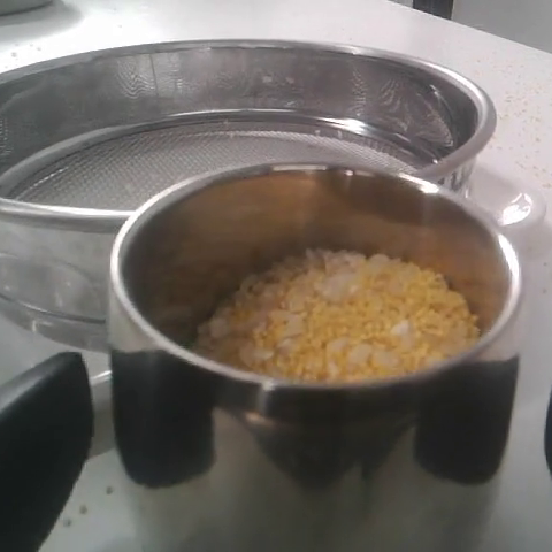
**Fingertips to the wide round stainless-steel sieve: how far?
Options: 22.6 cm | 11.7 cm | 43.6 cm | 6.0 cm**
22.6 cm

